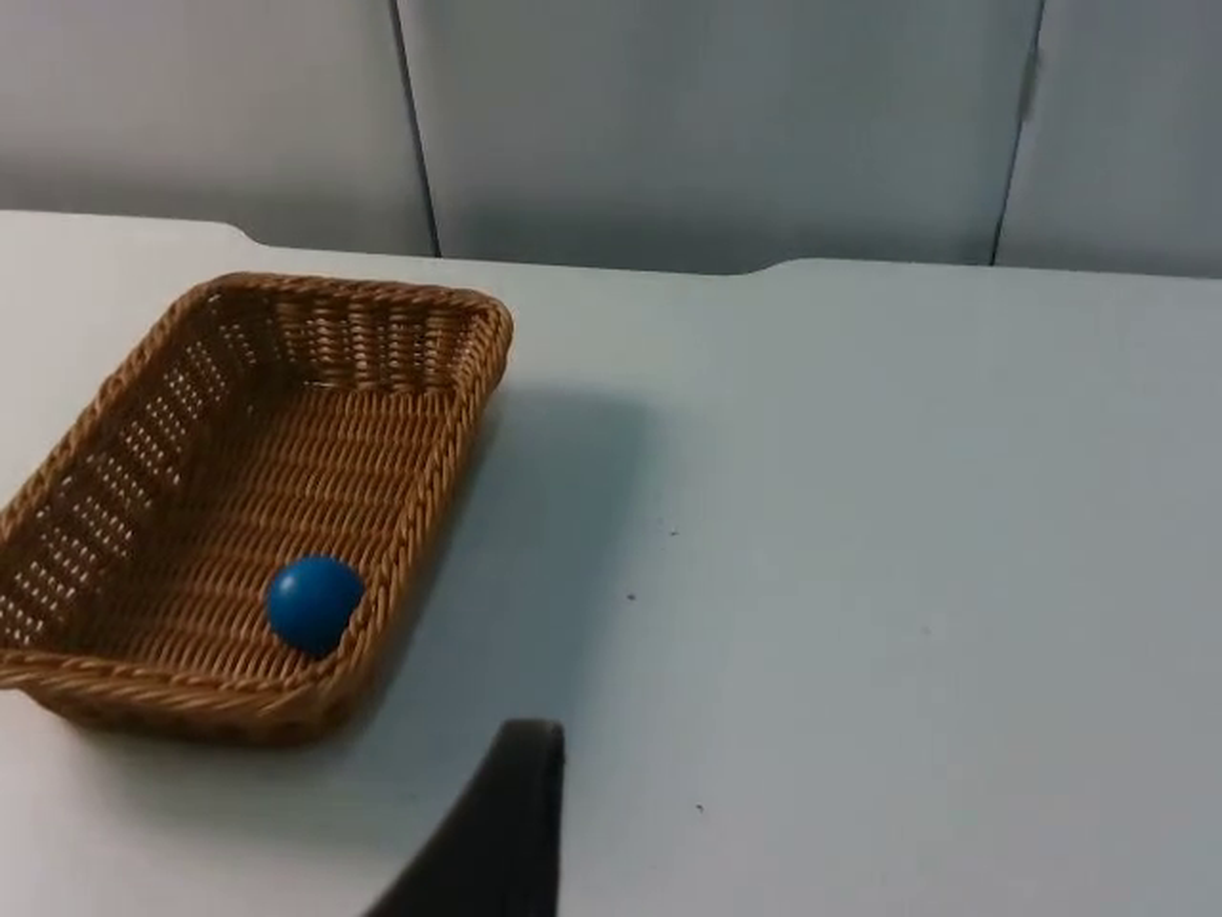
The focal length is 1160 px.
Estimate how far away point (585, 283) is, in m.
0.77
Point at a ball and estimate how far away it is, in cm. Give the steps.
Position in the image: (314, 602)
Opposite edges: (288, 647), (333, 556)
Apparent size = √((333 − 288)² + (647 − 556)²) = 102 px
True size ≈ 4.3 cm
Distance = focal length × true size / apparent size = 1160 × 4.3 / 102 = 48.9 cm
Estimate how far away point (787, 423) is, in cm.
63.6
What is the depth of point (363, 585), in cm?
52.3
